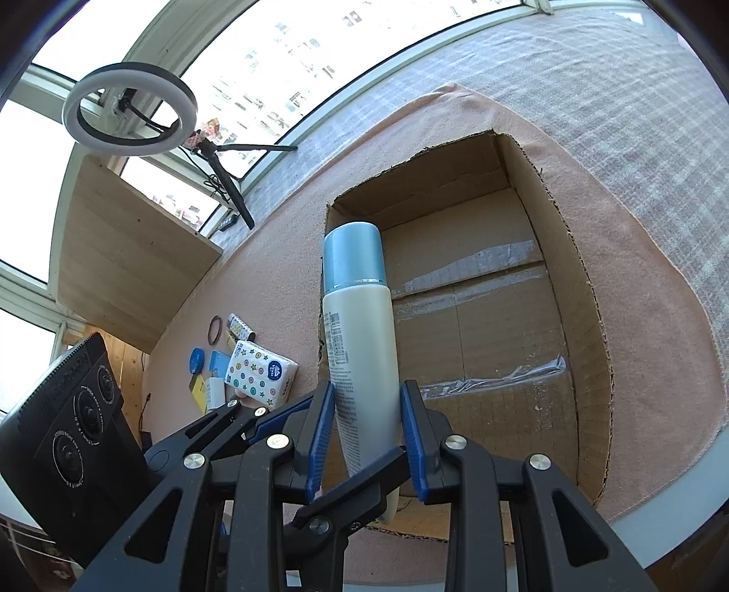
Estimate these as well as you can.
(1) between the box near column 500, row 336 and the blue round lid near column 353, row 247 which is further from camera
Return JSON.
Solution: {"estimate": "box"}
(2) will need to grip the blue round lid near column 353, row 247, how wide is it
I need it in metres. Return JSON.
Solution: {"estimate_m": 0.027}
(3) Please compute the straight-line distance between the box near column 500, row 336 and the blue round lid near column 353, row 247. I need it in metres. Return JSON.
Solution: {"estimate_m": 0.128}
